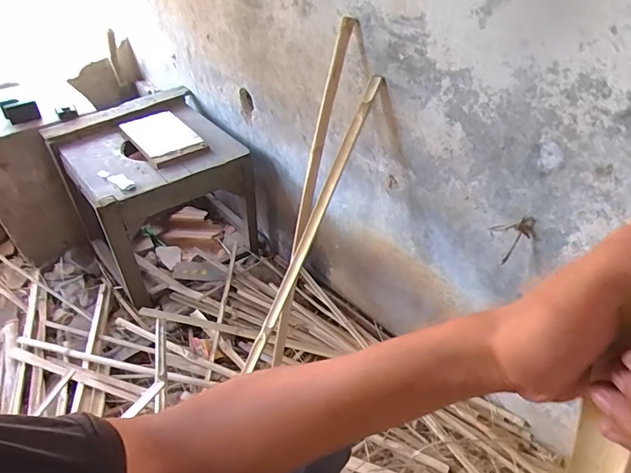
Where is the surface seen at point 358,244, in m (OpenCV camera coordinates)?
(0.110, 0.021, 1.101)

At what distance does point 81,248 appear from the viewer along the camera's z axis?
130.6 centimetres

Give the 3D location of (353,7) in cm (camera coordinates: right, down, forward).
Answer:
(6.7, -40.0, 75.1)

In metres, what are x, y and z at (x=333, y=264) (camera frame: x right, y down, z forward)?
(0.051, 0.079, 1.227)

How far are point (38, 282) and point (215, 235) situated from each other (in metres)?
0.53

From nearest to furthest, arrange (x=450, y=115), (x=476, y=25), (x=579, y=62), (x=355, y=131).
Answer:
1. (x=579, y=62)
2. (x=476, y=25)
3. (x=450, y=115)
4. (x=355, y=131)

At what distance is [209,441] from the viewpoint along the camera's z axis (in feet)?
1.03

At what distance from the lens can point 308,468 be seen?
1.823 ft

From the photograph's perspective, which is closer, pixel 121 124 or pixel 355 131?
pixel 355 131

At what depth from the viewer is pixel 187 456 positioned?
0.32 metres

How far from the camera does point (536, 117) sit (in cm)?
61.5

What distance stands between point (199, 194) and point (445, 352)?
98.2cm

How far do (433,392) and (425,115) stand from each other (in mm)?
595

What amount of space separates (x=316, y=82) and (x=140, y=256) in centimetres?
81.3

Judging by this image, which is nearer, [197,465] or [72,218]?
[197,465]

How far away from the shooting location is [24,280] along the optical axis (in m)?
1.26

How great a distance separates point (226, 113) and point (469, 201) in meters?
0.76

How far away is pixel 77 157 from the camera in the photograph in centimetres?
111.7

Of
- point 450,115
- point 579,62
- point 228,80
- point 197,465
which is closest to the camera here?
point 197,465

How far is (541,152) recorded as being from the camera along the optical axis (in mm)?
645

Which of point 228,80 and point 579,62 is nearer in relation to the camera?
point 579,62

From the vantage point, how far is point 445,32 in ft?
2.14

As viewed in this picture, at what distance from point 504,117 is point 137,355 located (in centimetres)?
98.6
